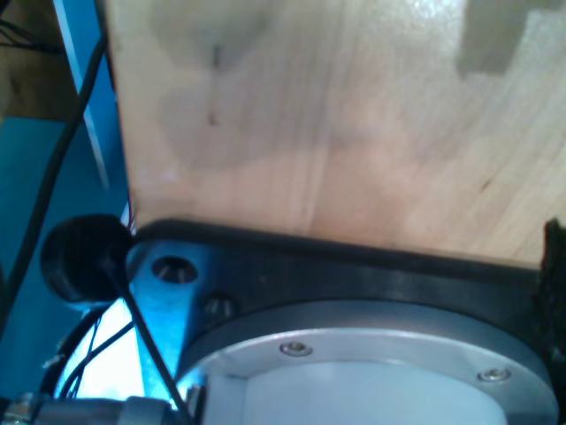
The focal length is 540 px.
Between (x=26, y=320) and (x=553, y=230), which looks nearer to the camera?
(x=553, y=230)

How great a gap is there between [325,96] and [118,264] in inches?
2.64

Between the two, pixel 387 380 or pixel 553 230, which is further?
pixel 387 380

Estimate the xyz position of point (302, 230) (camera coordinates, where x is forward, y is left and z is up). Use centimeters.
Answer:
(11.4, -0.5, -0.3)

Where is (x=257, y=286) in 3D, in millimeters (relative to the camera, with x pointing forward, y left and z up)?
(123, 5, -16)

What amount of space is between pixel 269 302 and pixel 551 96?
0.074 m

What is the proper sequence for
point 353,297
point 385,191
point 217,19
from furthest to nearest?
point 353,297, point 385,191, point 217,19

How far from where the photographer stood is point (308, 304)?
0.441 ft

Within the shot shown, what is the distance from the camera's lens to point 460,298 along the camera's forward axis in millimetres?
122

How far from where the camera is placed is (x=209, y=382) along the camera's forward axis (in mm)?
152

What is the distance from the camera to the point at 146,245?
0.115 meters

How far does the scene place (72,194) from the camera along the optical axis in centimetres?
80.5

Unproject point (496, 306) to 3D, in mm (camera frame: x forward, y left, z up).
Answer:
(124, -49, -21)

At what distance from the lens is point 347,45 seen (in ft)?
0.270

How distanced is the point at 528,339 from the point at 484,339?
0.010 meters

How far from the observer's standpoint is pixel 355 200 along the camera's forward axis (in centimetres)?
10.7

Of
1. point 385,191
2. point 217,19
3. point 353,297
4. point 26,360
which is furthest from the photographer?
point 26,360

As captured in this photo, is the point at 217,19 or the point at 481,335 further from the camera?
the point at 481,335

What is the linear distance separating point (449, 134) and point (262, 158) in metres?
0.033

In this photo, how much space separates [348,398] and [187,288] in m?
0.049

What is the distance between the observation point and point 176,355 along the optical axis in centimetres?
15.3

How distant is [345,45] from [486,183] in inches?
1.56

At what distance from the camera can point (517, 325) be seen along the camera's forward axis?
0.129 m
